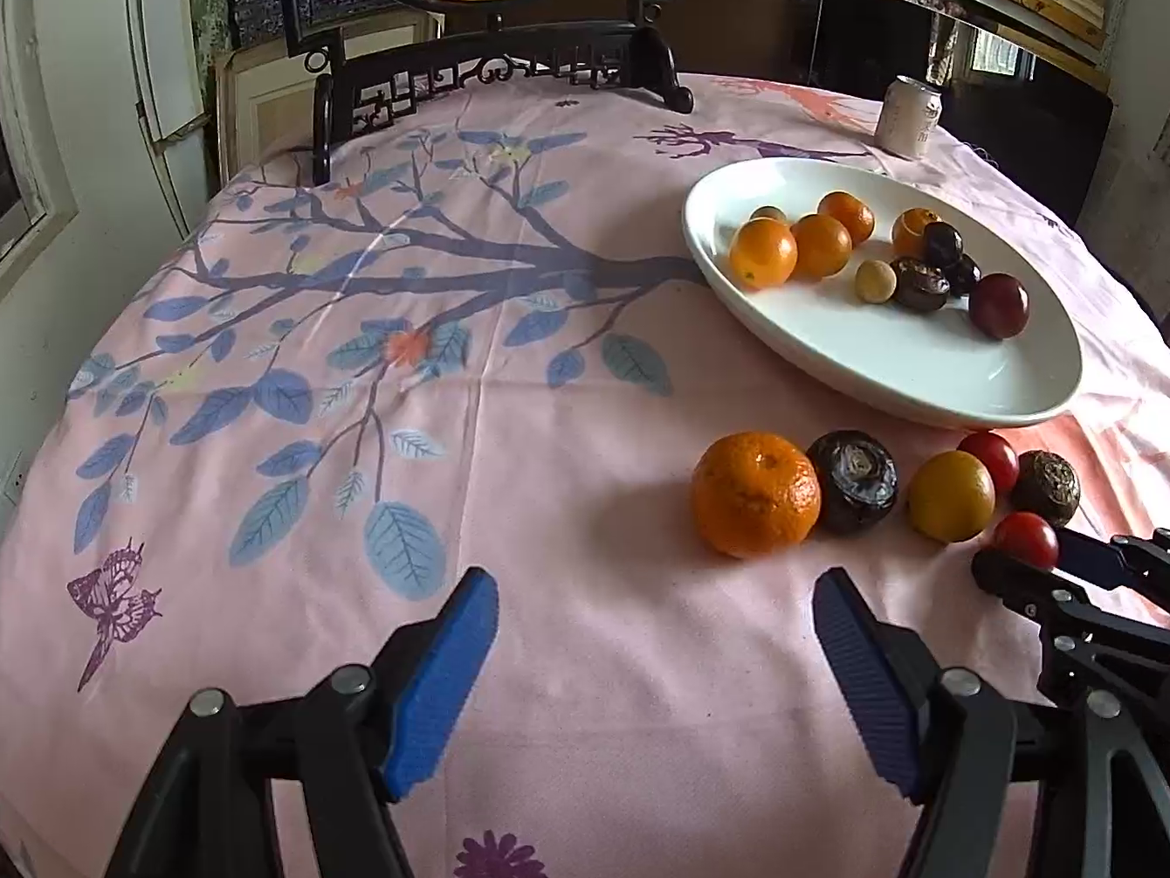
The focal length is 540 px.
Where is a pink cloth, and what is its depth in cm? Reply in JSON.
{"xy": [451, 357], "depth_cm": 23.3}
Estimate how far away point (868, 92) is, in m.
0.994
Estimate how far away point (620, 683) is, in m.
0.152
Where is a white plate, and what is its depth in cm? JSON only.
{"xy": [926, 369], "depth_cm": 25.1}
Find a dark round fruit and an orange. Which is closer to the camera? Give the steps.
Dark round fruit: pixel (854, 467), depth ~ 19.0 cm
Orange: pixel (757, 499), depth ~ 16.3 cm
Depths: 16.3 < 19.0
Closer to the camera: orange
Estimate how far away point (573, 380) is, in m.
0.230
